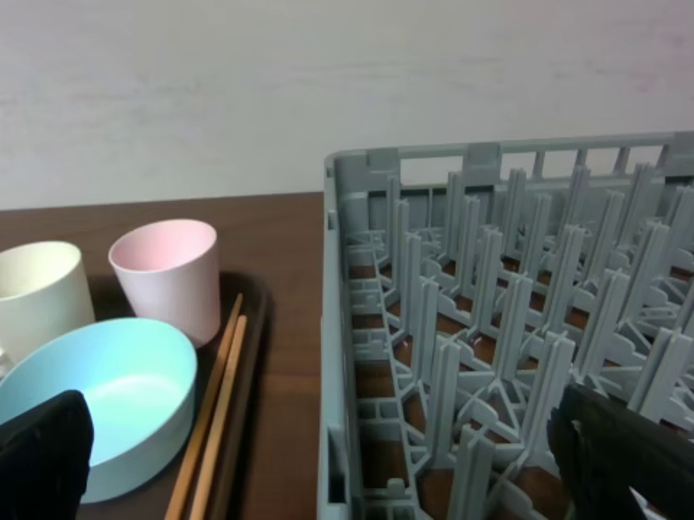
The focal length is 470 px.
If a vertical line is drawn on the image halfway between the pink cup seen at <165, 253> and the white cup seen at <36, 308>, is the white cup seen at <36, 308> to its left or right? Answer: left
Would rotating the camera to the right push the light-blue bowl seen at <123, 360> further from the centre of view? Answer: yes
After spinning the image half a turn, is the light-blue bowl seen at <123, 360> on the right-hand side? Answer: yes
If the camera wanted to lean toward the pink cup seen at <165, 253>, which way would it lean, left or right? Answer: left
